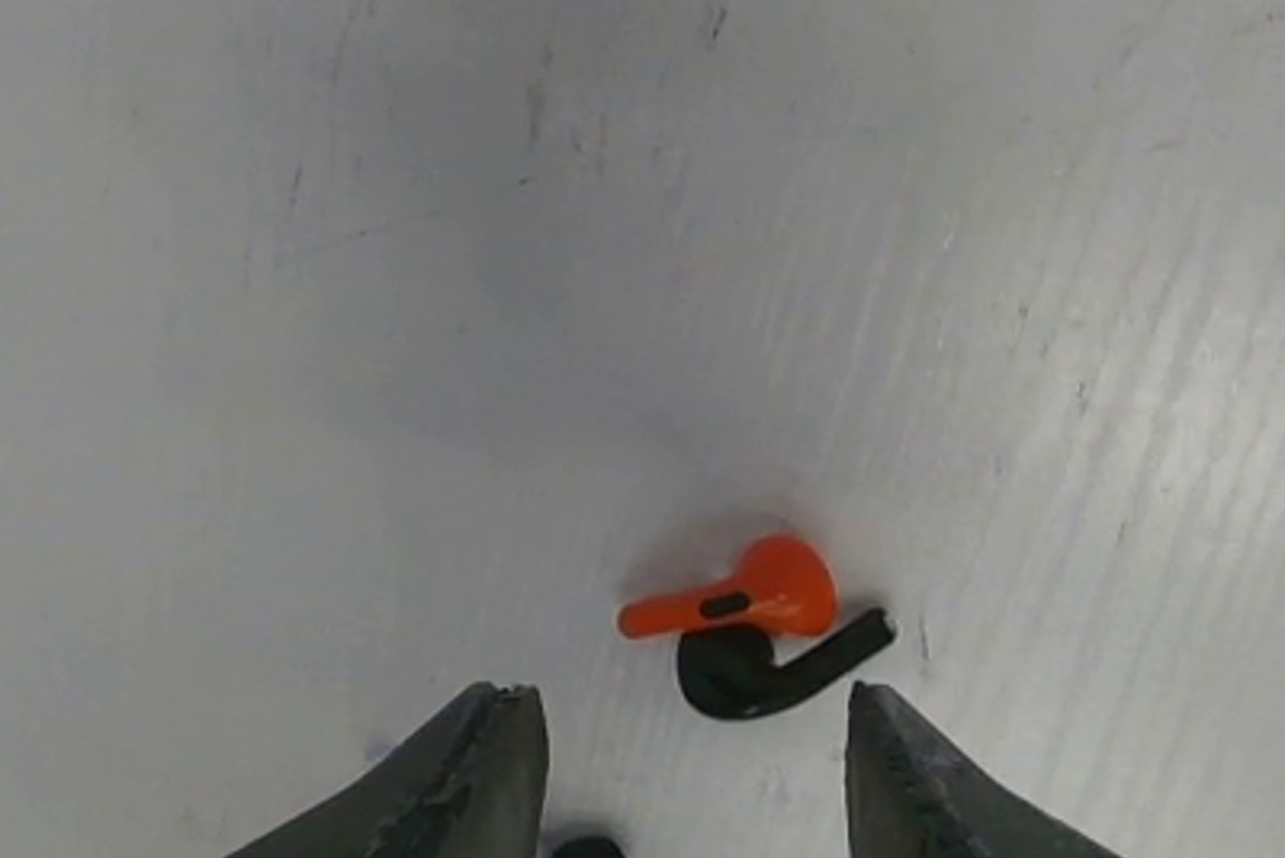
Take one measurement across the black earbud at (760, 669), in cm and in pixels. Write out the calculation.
Physical span ≈ 2.9 cm
Edge pixels: (677, 680), (869, 656)
Span in pixels = √((869 − 677)² + (680 − 656)²) = 193 px
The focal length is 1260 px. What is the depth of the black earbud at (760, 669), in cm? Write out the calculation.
Distance = focal length × physical span / span in pixels = 1260 × 2.9 / 193 = 18.9 cm
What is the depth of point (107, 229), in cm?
18.2
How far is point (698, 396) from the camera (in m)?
0.183
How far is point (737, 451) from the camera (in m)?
0.185
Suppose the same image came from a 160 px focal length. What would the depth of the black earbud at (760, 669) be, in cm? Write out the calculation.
Distance = focal length × physical span / span in pixels = 160 × 2.9 / 193 = 2.4 cm
